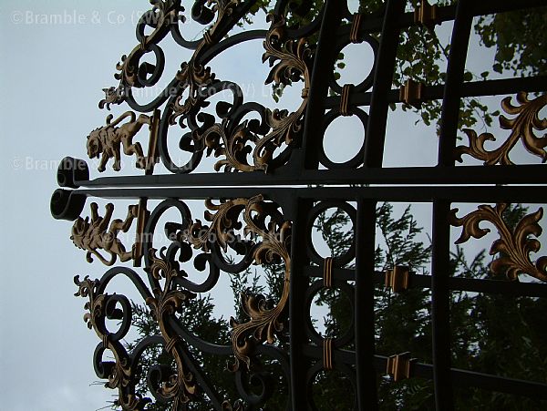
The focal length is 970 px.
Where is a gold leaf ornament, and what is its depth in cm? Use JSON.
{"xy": [262, 255], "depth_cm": 196.9}
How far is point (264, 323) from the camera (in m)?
1.944
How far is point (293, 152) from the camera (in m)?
1.928
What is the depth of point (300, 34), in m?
1.999
